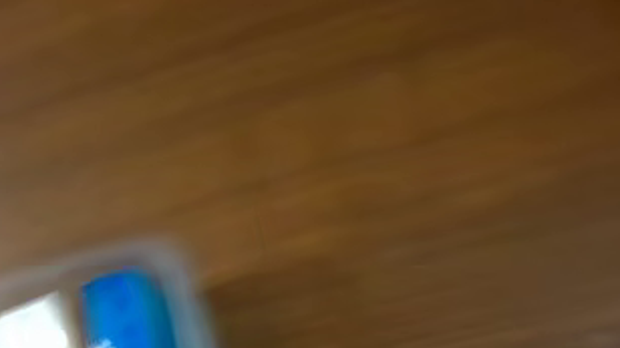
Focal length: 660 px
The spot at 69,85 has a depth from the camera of 451 mm.
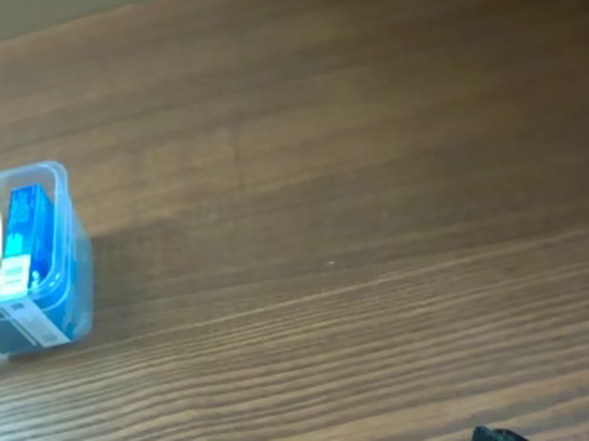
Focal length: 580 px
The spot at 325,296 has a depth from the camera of 482 mm.
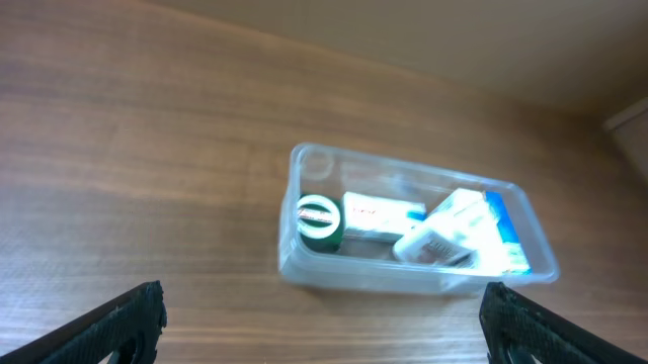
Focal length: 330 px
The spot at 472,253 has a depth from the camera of 367 mm.
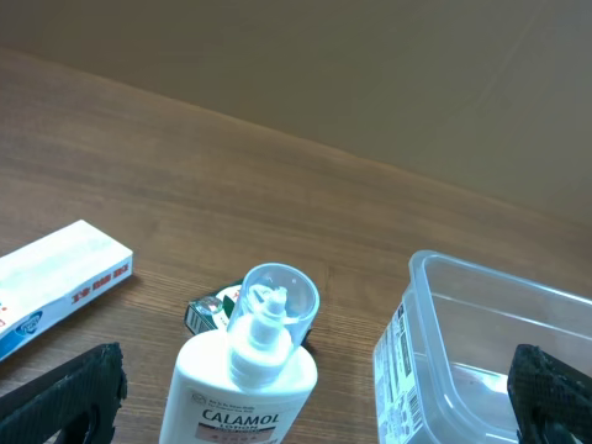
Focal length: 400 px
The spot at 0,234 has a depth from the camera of 310 mm.
